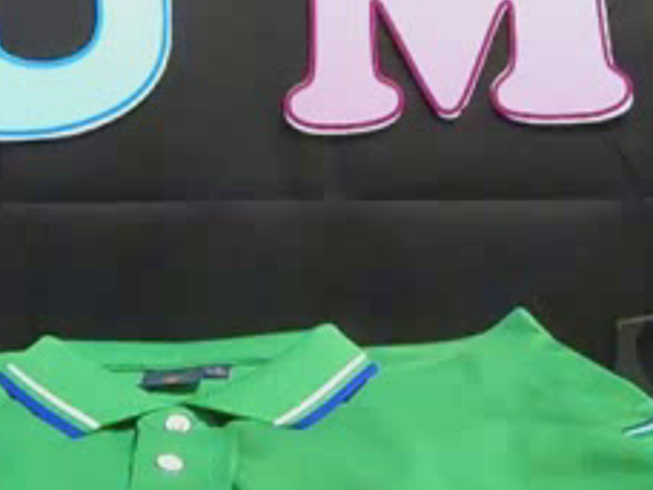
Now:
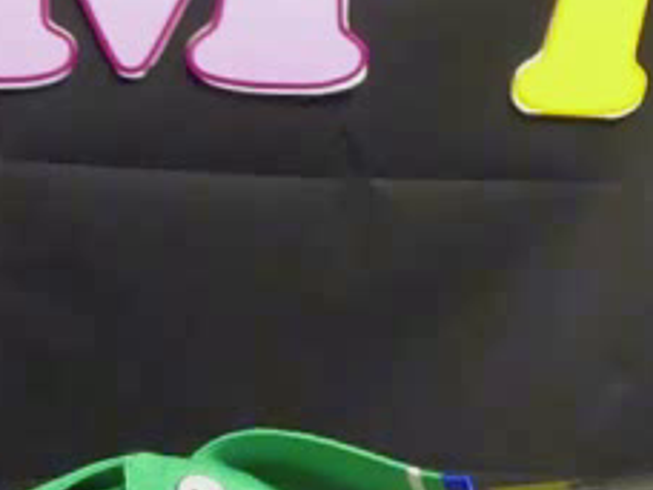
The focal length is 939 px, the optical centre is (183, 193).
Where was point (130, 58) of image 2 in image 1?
[447, 102]
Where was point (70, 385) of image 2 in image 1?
hidden
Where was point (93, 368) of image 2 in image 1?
hidden
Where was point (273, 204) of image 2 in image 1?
[574, 218]
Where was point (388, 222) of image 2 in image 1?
out of view
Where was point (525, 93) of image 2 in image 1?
out of view
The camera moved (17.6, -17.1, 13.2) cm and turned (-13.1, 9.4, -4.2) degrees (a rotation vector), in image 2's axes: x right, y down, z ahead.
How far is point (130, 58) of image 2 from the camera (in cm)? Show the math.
Same point in image 1: (447, 102)
Lens distortion: too large to triangulate
Depth by eye ~ 76.0 cm
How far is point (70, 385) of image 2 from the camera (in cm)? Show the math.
Same point in image 1: hidden, so can't triangulate
Depth by eye ~ 84.6 cm
